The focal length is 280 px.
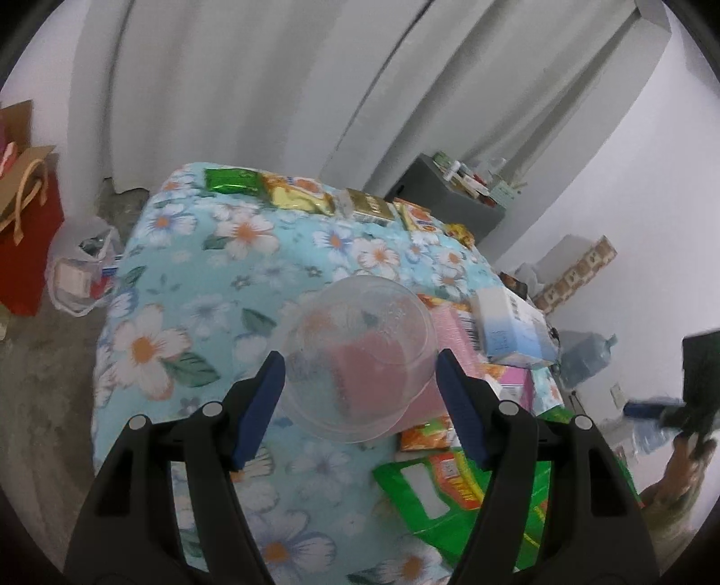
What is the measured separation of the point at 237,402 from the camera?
0.075m

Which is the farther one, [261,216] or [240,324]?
[261,216]

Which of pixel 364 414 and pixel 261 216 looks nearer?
pixel 364 414

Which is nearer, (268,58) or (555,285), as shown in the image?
(268,58)

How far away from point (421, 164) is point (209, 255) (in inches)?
46.11

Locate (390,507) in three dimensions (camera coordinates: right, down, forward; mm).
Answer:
(21, 162, 155)

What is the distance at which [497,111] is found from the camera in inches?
42.43

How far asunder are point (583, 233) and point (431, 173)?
1.343 m

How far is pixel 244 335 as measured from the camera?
0.189m

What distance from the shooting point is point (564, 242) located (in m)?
1.611

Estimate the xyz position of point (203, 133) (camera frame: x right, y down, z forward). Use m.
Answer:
(-0.522, -0.508, 0.700)

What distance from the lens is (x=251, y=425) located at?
0.235ft

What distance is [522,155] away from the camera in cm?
134.5

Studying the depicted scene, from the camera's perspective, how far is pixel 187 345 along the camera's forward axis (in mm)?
162

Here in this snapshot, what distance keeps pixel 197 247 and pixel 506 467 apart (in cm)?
26.1

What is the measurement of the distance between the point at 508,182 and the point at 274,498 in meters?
1.654

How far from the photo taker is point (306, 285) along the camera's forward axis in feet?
0.821
